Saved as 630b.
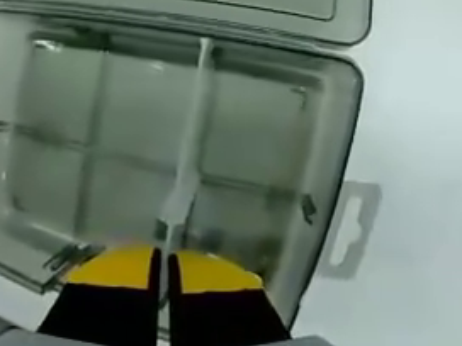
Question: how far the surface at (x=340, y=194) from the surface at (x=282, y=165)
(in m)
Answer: The real-world distance between the surface at (x=340, y=194) and the surface at (x=282, y=165) is approximately 0.04m.

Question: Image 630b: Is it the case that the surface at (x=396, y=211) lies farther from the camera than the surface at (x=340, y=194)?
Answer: yes

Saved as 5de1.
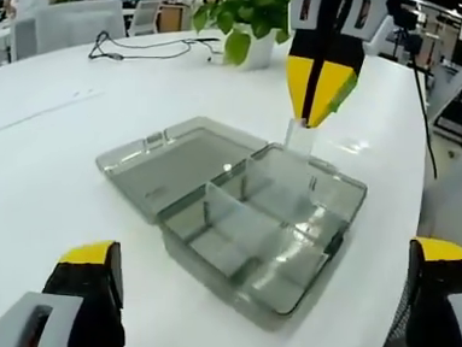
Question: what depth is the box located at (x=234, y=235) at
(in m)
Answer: From the viewpoint of this photo, the box located at (x=234, y=235) is 0.23m away.

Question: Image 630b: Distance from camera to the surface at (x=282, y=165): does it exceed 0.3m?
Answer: no

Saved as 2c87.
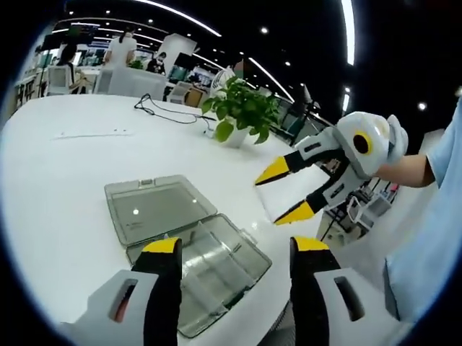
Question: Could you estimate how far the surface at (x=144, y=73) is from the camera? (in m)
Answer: In camera coordinates, the surface at (x=144, y=73) has a depth of 0.77m.

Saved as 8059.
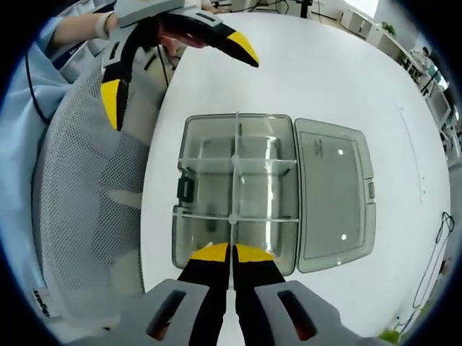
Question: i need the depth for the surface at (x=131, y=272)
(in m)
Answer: The surface at (x=131, y=272) lies at roughly 0.17m from the camera.

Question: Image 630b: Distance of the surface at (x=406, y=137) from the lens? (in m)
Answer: The surface at (x=406, y=137) sits 0.15m from the camera.

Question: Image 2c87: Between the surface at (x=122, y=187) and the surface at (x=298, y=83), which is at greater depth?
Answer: Depth comparison of the surface at (x=122, y=187) and the surface at (x=298, y=83): the farther is the surface at (x=298, y=83).

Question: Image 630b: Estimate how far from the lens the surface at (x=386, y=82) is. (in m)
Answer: The surface at (x=386, y=82) appears at a camera distance of 0.15m.

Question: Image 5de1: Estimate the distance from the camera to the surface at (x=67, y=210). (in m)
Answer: The z-distance from the camera to the surface at (x=67, y=210) is 0.22m.

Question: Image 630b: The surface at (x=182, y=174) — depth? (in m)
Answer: The range from the camera to the surface at (x=182, y=174) is 0.16m.

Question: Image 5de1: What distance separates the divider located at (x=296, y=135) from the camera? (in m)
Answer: The estimated depth of the divider located at (x=296, y=135) from the camera is 0.18m.

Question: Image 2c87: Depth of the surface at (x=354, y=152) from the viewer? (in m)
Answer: In camera coordinates, the surface at (x=354, y=152) has a depth of 0.13m.

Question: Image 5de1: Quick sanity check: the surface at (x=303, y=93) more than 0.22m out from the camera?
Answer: no

